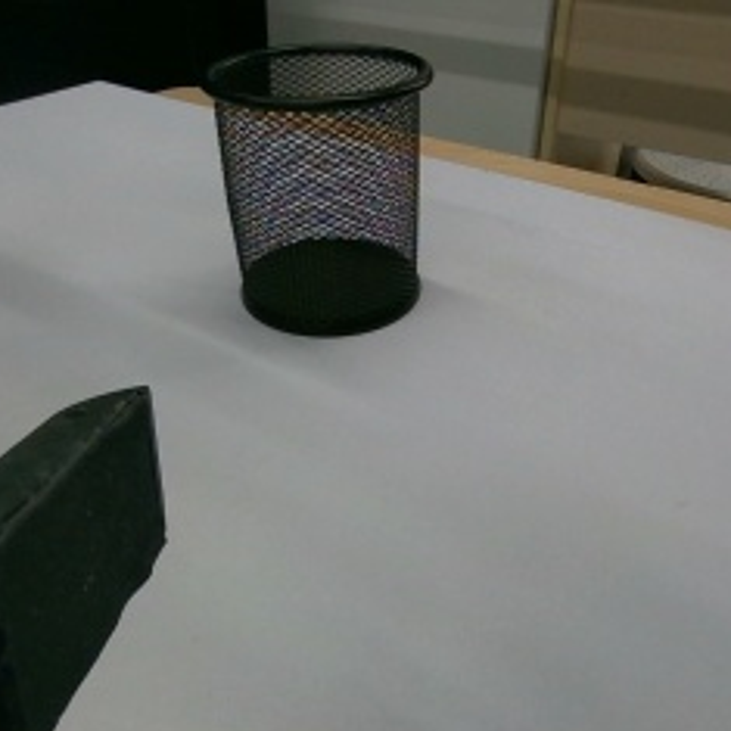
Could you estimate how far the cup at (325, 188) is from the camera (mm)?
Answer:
about 257 millimeters
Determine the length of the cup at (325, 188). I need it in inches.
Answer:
about 5.0 inches
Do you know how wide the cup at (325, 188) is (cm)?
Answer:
about 7.8 centimeters
